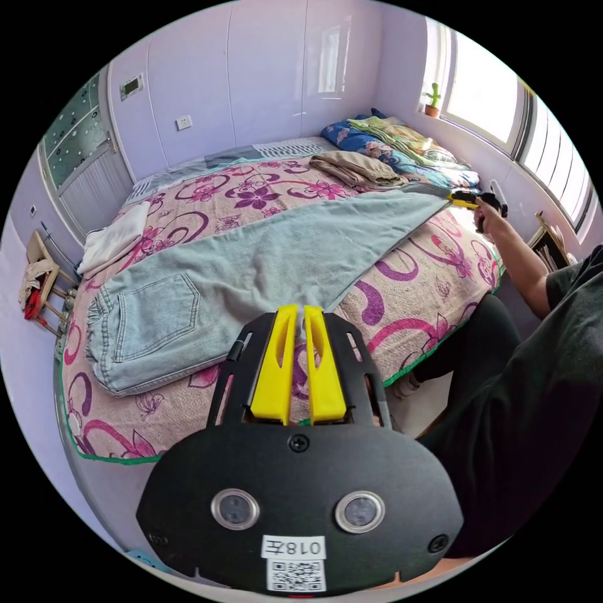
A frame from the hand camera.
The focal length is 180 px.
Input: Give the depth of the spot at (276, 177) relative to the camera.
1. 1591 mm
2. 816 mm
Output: 2
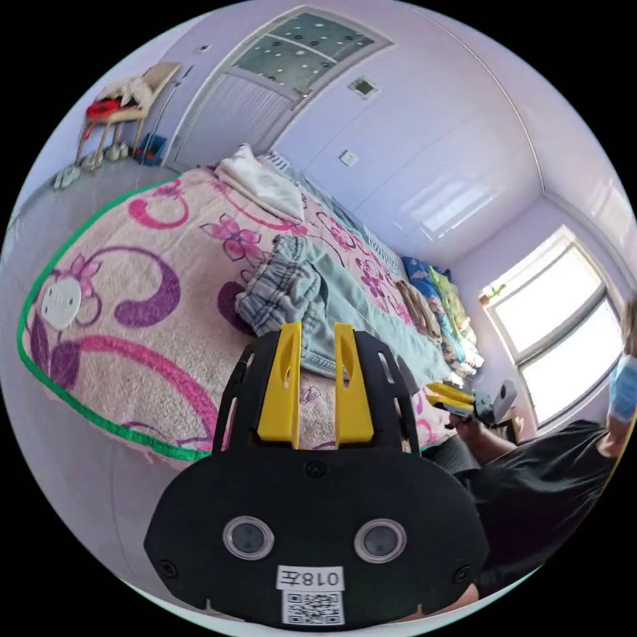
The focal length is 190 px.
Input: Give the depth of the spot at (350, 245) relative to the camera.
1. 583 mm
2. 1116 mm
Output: 2
